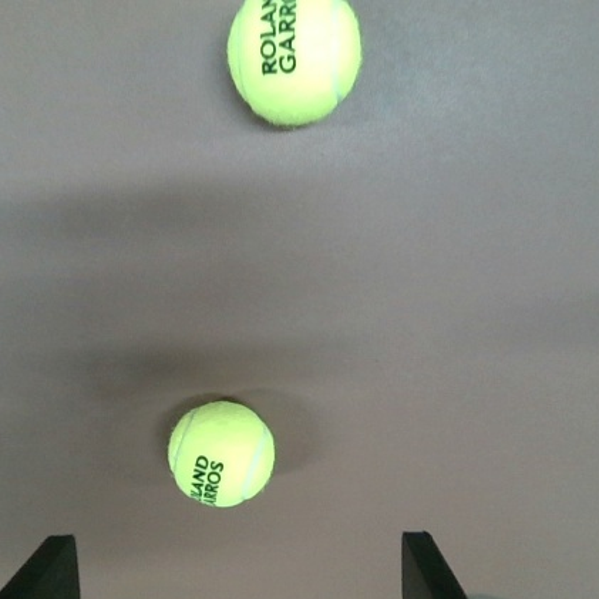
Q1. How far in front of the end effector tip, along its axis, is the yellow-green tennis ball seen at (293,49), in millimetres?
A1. 112 mm

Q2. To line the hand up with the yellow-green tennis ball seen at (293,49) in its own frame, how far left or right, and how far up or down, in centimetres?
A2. 2.0 cm right; 18.5 cm up

